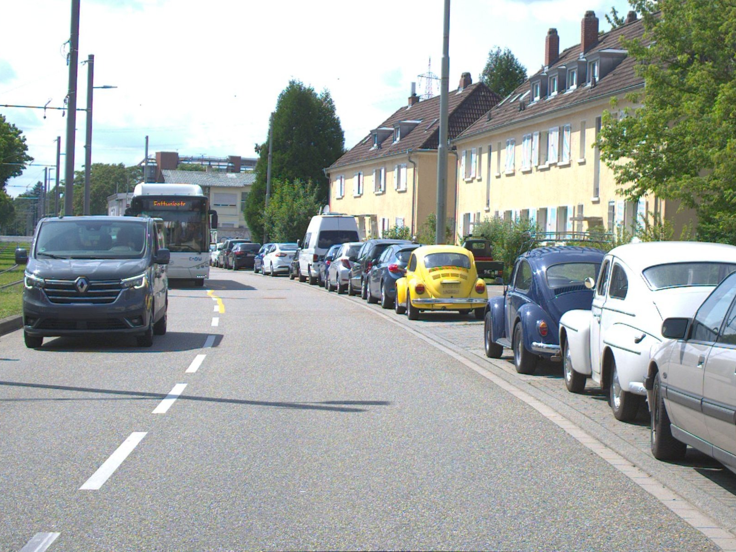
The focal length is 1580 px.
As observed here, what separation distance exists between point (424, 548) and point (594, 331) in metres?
7.45

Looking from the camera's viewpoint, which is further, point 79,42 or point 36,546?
point 79,42

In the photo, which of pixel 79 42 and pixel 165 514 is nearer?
pixel 165 514

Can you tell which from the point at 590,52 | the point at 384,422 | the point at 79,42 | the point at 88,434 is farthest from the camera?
the point at 590,52

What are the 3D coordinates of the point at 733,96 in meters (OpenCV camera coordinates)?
(9.21, -4.49, 39.61)

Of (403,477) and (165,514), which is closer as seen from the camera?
(165,514)

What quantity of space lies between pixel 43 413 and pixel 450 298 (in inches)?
660

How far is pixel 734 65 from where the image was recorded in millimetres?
36975

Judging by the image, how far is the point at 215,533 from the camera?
331 inches

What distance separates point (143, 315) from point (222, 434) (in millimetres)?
10451

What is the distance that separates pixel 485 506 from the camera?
9.27m

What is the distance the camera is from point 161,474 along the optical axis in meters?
10.6

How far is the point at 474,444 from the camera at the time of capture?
39.8 feet

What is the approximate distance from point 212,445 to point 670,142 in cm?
2714

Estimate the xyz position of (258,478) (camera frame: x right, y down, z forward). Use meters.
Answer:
(-0.71, 1.31, 10.30)

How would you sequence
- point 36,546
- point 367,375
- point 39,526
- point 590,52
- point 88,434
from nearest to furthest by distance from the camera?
point 36,546, point 39,526, point 88,434, point 367,375, point 590,52

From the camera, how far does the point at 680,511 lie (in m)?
9.20

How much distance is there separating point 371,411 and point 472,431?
1.76 m

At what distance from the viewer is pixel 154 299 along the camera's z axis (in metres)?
23.0

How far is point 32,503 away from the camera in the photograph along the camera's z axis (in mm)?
9361

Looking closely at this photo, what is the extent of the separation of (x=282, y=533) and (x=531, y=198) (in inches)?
2208

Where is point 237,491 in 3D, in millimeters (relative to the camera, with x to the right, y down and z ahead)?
(-809, 1322, 9759)

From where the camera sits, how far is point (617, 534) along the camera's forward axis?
8.44 meters
